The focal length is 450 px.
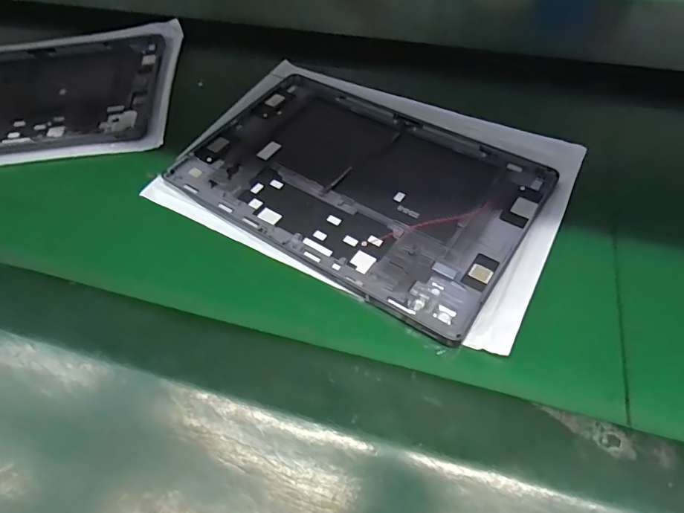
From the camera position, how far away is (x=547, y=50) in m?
0.73

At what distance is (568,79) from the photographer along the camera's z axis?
0.71 meters

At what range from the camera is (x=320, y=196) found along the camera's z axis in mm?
330

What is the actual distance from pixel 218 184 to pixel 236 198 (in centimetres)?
2.2

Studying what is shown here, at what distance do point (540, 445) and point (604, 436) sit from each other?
1.24 inches

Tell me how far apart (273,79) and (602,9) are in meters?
0.55

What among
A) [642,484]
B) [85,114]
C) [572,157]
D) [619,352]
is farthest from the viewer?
[85,114]

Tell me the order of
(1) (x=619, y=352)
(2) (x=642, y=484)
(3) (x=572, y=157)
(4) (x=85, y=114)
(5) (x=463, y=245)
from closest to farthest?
(2) (x=642, y=484) < (1) (x=619, y=352) < (5) (x=463, y=245) < (3) (x=572, y=157) < (4) (x=85, y=114)

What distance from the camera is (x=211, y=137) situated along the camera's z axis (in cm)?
36.8

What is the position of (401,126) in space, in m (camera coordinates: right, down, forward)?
(0.049, -0.109, 0.373)

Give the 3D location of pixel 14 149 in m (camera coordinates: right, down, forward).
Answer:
(-0.272, -0.089, 0.371)

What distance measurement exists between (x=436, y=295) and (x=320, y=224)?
0.10 metres

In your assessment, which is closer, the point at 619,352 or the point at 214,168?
the point at 619,352

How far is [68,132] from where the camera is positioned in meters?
0.38

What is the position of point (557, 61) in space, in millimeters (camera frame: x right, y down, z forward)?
(349, -316, 724)

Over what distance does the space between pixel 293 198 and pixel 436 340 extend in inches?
5.84

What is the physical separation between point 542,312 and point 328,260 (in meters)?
0.14

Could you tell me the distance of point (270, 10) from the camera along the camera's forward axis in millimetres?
1421

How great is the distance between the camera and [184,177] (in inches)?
13.65

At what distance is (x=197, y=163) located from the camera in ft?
1.17

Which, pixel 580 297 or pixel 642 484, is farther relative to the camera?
pixel 580 297

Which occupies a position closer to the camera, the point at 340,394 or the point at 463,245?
the point at 340,394

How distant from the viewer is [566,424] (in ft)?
0.72
